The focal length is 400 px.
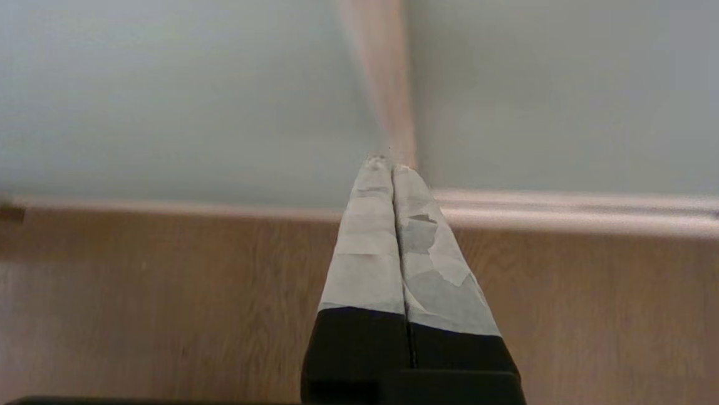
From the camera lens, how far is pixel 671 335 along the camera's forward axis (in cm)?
70.3

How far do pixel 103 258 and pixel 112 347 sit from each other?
7.37 inches

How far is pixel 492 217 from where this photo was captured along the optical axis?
2.321ft

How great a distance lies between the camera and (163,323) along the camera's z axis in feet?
2.689

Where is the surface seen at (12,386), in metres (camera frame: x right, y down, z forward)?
(-0.740, 0.391, 0.839)

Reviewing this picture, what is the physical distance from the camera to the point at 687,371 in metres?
0.689

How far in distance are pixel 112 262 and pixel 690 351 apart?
3.668ft

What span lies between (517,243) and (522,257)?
2.8 centimetres

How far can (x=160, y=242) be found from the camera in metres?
0.850

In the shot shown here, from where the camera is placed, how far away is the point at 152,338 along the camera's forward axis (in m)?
0.817

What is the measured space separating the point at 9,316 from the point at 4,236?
182mm

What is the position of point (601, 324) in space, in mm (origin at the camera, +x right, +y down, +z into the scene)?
(430, 217, 722)

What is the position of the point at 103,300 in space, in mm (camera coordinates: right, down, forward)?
(-546, 209, 845)

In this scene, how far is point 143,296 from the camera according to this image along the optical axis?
32.87 inches

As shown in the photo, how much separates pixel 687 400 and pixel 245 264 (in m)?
0.818

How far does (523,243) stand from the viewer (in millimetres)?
762

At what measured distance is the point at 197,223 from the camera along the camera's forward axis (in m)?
0.847

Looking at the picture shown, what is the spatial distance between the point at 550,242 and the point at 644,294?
7.00 inches
